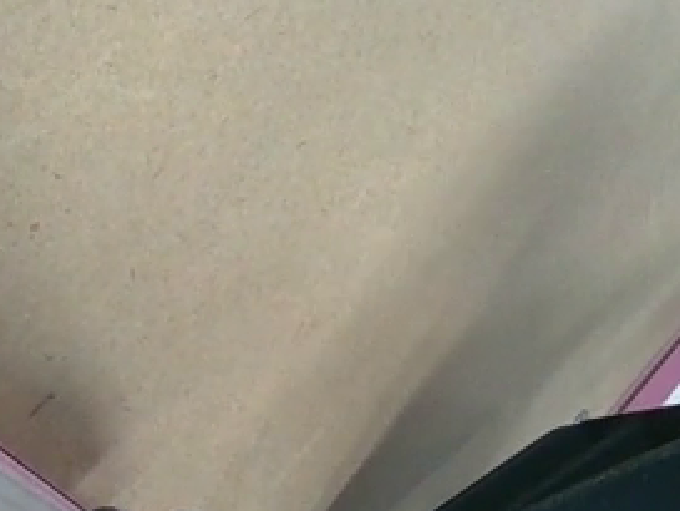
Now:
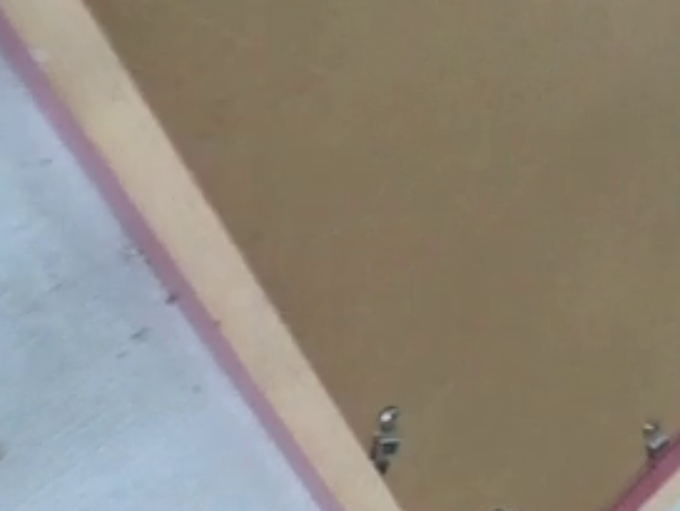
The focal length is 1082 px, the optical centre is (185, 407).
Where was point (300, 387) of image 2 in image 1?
out of view
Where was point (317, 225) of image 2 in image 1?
[140, 343]
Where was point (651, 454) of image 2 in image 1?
hidden
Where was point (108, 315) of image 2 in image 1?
out of view
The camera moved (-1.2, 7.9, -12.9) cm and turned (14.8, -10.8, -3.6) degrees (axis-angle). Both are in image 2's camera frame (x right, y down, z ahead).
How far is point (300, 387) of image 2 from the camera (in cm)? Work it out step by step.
Match in image 1: out of view, so can't triangulate
Estimated depth ≈ 28.5 cm
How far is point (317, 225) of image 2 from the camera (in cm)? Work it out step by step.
Match in image 1: (140, 343)
Lens distortion: small
With the camera's turn undone = (140, 343) rotated by (-14.8, 10.8, 3.6) degrees = (342, 631)
Shift in y = 631 − 225 = 406 px
Pixels from centre = 631 − 407 = 224 px
Depth = (focal length × move down − pixels from centre × move ahead) ÷ shift = (1082 × 7.9 − 224 × (-12.9)) ÷ 406 = (8547.8 − (-2889.6)) ÷ 406 = 11437.4 ÷ 406 = 28.2 cm
